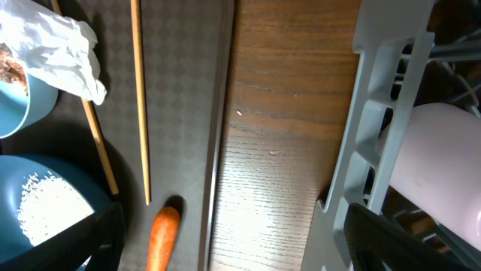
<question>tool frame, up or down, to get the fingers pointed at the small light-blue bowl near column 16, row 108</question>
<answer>Go down.</answer>
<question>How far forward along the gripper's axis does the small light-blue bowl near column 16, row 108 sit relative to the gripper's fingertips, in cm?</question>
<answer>About 20.2 centimeters along the axis.</answer>
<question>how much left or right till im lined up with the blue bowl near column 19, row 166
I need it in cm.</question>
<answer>Should be 26.6 centimeters to the left.</answer>
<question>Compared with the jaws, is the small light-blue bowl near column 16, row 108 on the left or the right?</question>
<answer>Should be left.</answer>
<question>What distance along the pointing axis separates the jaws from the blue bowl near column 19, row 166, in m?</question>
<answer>0.176 meters or so.</answer>
